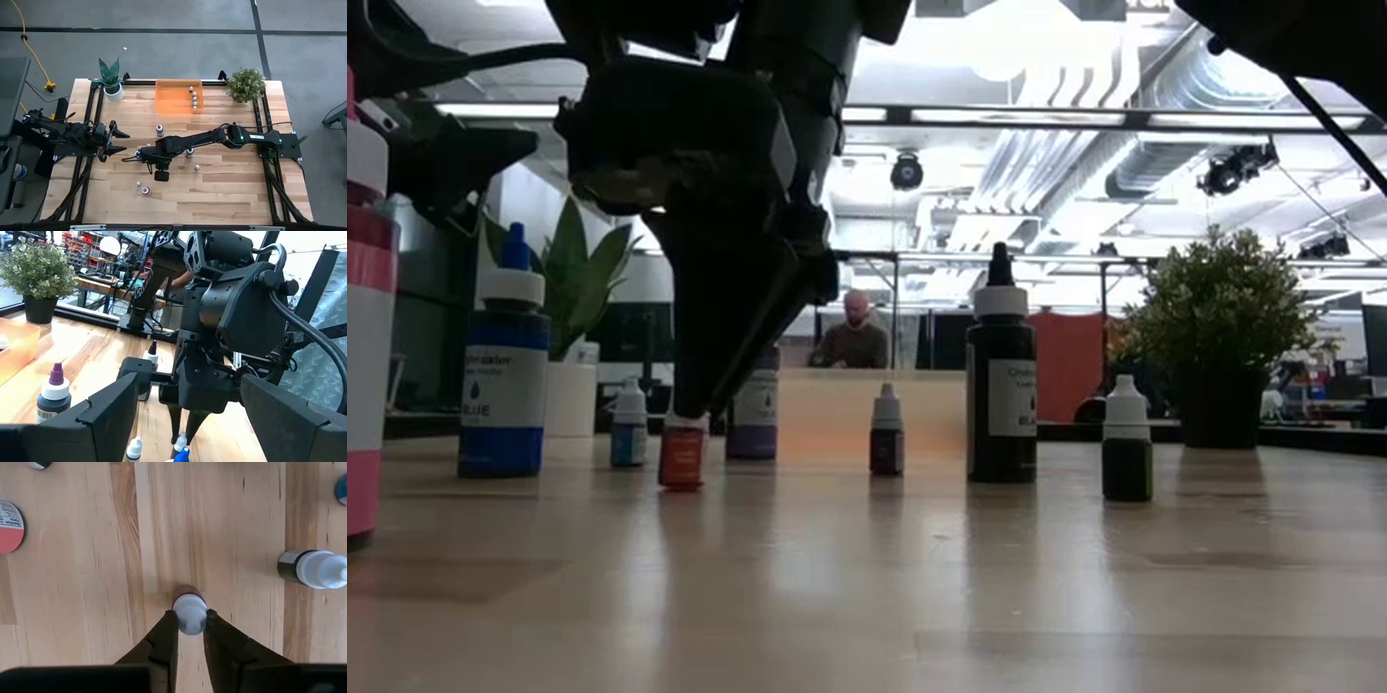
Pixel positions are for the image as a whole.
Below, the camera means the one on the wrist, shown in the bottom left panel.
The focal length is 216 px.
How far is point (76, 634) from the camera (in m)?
0.151
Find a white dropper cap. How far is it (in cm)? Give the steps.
Position in the image: (317, 568)
Edges: (327, 551), (327, 588)
Span in the image = 588 - 551 = 37 px
True span ≈ 1.6 cm
Distance from the camera = focal length * true span / span in the image = 216 * 1.6 / 37 = 9.3 cm
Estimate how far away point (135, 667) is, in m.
0.035
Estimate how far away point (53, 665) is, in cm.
15.9
